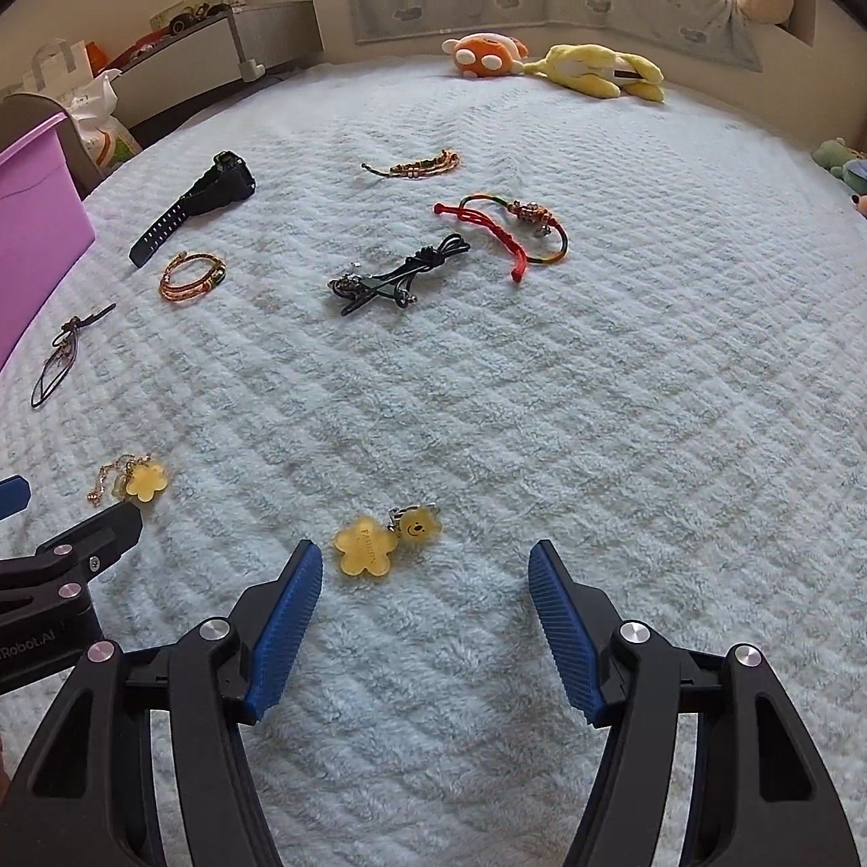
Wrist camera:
Query: Is the yellow flower charm located at 369,543 down or up from the black wristwatch located at 228,182, going by the image? Format: JSON
Result: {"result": "down"}
Query: The yellow flower charm located at 369,543 doesn't move, so does the black wristwatch located at 228,182 have to travel farther from the camera or closer to the camera to get to it? Format: JSON
Result: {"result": "closer"}
Query: Is the yellow flower charm located at 369,543 less than 4 cm in width? Format: JSON
Result: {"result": true}
Query: To get to the black wristwatch located at 228,182, must the yellow flower charm located at 369,543 move right or left in the picture? Format: JSON
Result: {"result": "left"}
